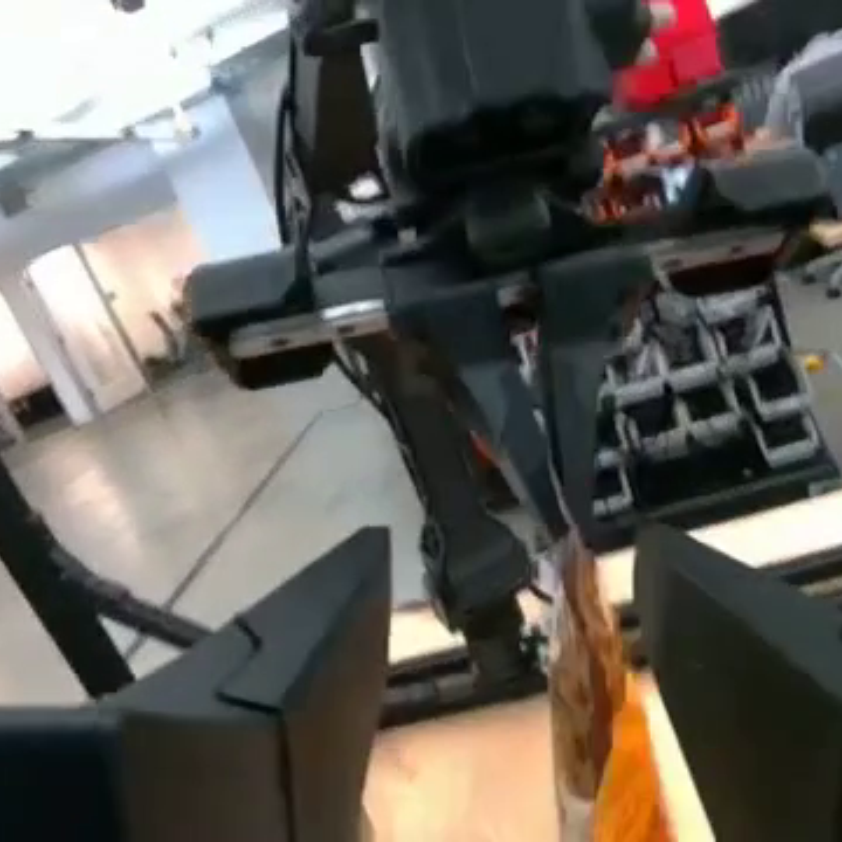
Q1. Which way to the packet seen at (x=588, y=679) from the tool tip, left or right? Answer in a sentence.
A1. That's right.

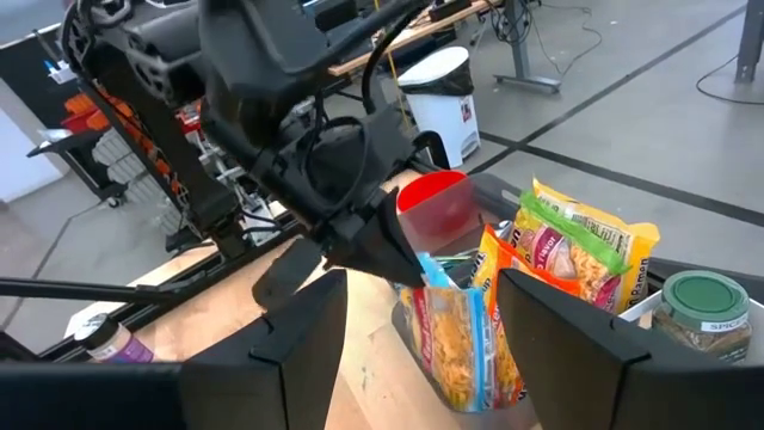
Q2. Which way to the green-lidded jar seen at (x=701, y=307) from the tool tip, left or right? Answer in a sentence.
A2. That's right.

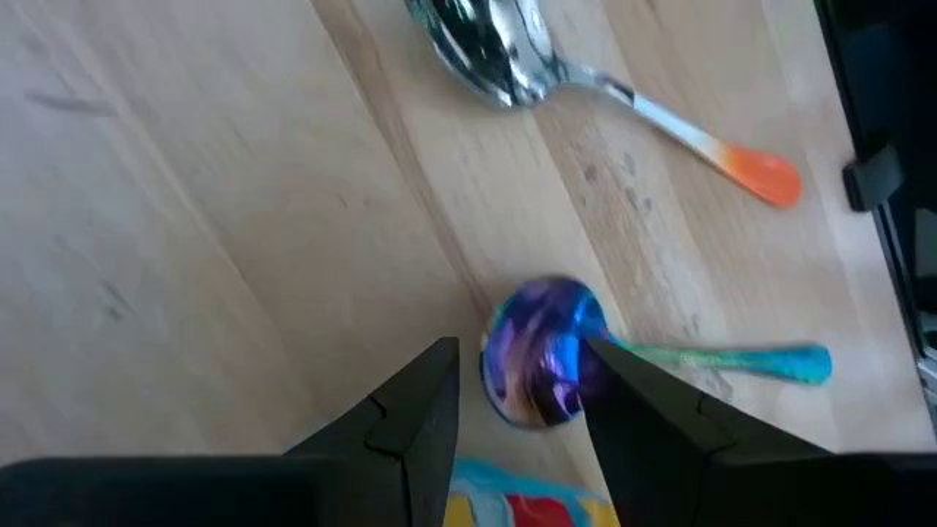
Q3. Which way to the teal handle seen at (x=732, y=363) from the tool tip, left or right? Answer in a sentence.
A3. That's right.

